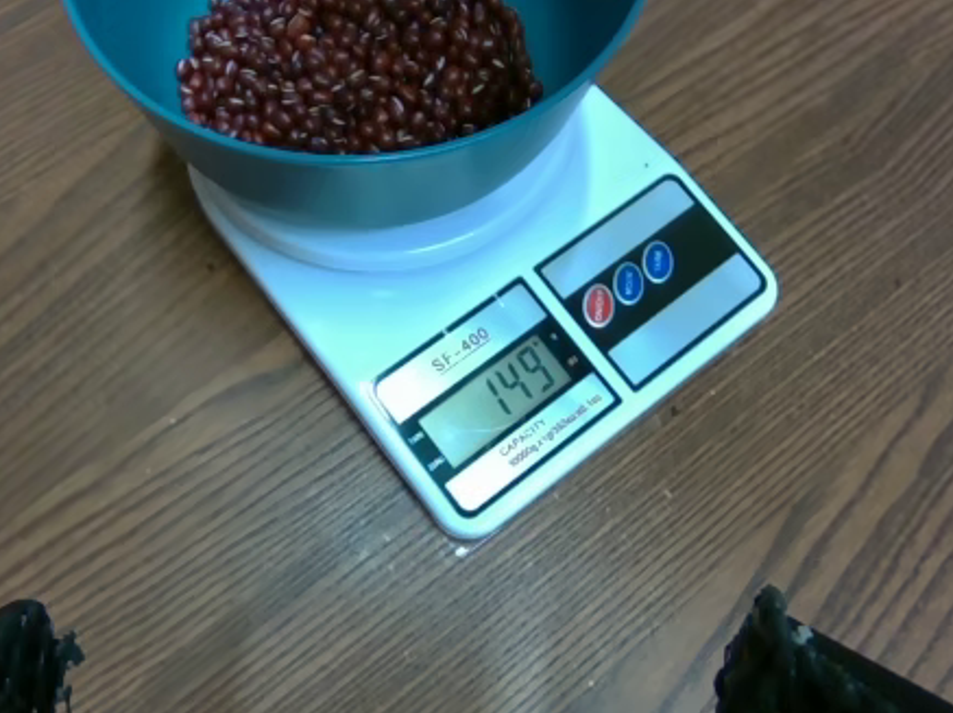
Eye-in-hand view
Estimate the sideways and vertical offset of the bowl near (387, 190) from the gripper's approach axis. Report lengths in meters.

0.005 m left, then 0.037 m up

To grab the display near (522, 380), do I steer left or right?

right

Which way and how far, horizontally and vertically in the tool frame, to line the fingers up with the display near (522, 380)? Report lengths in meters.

0.040 m right, then 0.030 m down

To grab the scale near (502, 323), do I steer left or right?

right

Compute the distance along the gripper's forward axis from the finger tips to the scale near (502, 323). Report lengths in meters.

approximately 0.159 m

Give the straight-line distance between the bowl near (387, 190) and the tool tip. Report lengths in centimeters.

approximately 12.7 cm

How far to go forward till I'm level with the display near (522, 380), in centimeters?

approximately 14.6 cm

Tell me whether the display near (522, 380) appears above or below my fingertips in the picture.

above

